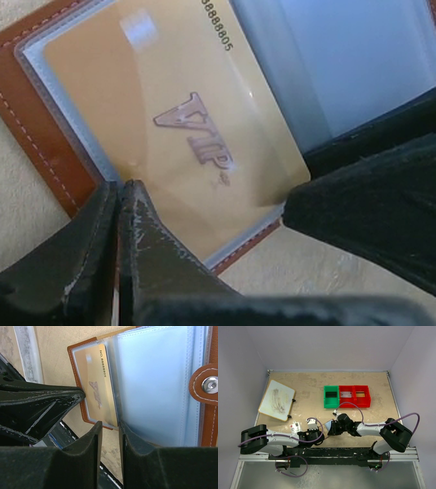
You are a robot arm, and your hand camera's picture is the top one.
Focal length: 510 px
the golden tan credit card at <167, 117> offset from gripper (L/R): Right: 14 millimeters.
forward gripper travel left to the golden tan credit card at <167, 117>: 17 millimeters.
